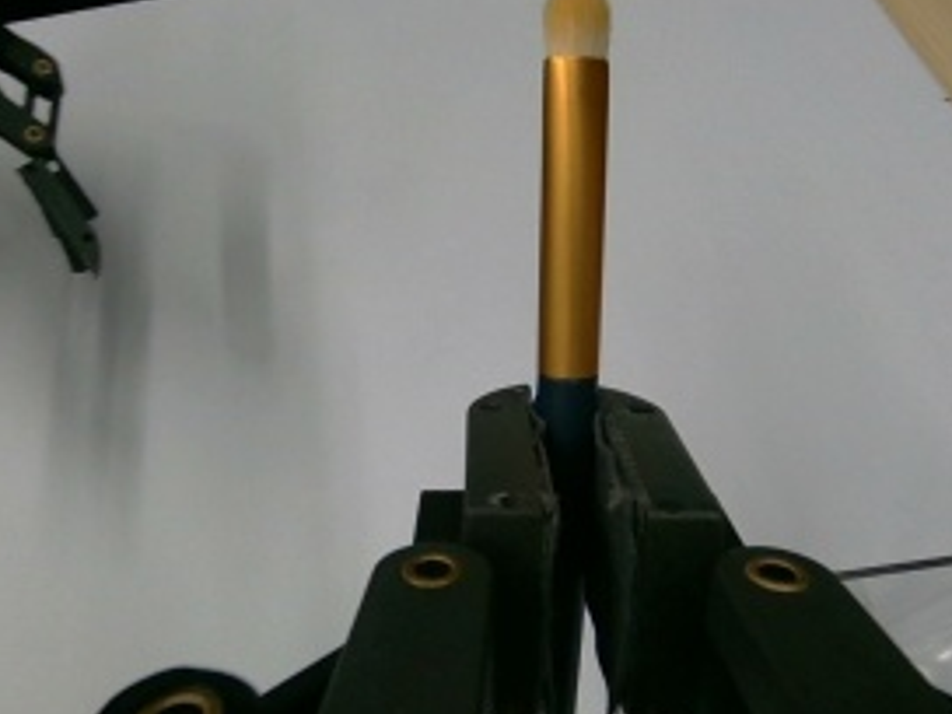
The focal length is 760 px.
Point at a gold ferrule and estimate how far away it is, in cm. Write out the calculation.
Position in the image: (572, 190)
Edges: (569, 376), (576, 58)
Span in pixels = √((576 − 569)² + (376 − 58)²) = 318 px
True span ≈ 3.7 cm
Distance = focal length × true span / span in pixels = 760 × 3.7 / 318 = 8.8 cm
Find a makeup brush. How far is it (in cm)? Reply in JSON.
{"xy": [579, 15], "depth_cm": 8.6}
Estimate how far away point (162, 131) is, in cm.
39.8
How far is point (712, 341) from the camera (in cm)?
31.5
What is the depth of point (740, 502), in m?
0.280
